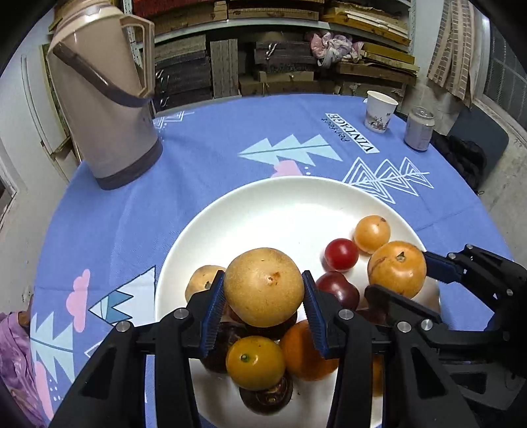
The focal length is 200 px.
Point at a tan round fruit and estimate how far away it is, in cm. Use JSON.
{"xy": [262, 281], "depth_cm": 9.5}
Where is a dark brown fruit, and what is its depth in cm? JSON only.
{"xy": [279, 395], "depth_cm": 10.3}
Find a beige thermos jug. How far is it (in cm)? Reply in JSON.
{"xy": [108, 119], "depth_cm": 20.4}
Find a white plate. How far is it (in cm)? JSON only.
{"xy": [290, 214], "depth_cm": 21.8}
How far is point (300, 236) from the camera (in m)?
0.207
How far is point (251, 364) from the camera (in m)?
0.092
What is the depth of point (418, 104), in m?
1.046
